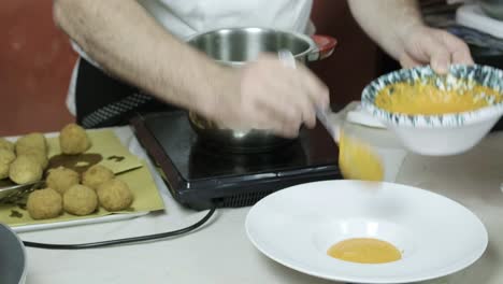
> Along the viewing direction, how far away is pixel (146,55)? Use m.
The depth is 1.686 m.
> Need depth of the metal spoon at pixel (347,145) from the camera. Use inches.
Somewhere near 63.8 in.
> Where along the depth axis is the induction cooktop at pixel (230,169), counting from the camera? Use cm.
Around 176.4 cm.
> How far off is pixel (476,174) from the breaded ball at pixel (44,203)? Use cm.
66.1 cm or so.
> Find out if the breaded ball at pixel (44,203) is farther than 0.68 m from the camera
yes
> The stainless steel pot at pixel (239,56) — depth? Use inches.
Estimated at 75.6 in.
